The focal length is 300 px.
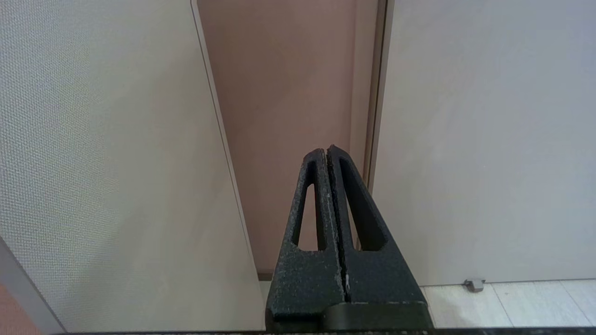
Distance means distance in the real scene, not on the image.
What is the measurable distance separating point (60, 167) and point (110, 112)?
0.070 m

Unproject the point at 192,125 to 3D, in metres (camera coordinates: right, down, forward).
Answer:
(-0.149, -0.064, 0.424)

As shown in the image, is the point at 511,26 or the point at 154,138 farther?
the point at 511,26

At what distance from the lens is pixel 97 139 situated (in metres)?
0.238

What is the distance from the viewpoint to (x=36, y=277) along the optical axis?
0.601 ft

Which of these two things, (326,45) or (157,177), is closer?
(157,177)

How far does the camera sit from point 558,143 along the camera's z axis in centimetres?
58.8

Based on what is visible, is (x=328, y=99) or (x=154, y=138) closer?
(x=154, y=138)

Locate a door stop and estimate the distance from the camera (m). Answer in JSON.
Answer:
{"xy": [474, 284], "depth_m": 0.832}

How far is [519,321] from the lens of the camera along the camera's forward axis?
765 millimetres

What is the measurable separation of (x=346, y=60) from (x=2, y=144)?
1.698 ft

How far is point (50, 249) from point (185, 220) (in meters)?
0.200

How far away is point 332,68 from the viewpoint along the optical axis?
0.581 metres

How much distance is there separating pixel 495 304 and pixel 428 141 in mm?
537

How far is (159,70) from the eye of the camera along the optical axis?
1.107ft

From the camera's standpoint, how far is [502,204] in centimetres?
68.7

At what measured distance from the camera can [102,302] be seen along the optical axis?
0.238m

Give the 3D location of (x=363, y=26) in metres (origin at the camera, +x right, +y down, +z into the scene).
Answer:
(0.115, -0.254, 0.526)
